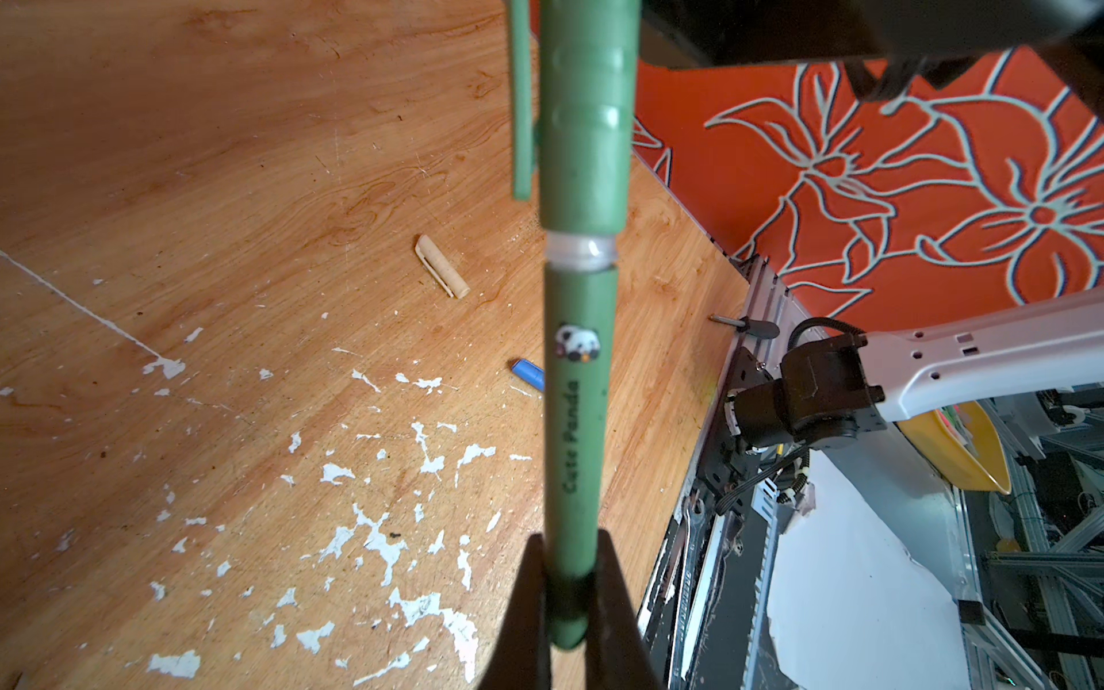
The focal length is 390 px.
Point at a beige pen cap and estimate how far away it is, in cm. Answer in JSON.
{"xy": [439, 267], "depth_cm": 32.4}
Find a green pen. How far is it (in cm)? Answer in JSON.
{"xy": [588, 30], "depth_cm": 4.4}
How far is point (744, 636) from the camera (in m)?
0.35
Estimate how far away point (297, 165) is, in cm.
30.4
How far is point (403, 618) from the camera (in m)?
0.23
